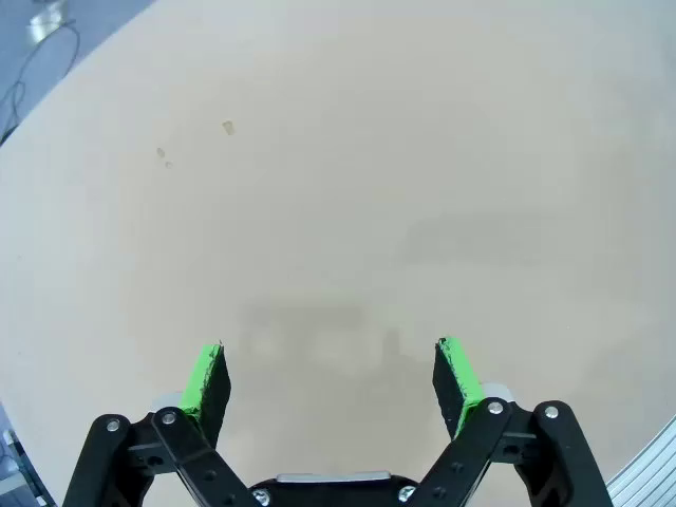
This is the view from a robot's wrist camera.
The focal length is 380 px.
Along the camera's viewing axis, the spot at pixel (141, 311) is 27 cm out.
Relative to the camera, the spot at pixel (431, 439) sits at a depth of 24 cm.
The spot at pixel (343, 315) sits 26 cm from the camera.
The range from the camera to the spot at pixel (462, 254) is 26 cm.
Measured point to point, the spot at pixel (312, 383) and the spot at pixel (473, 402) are 17 cm apart.
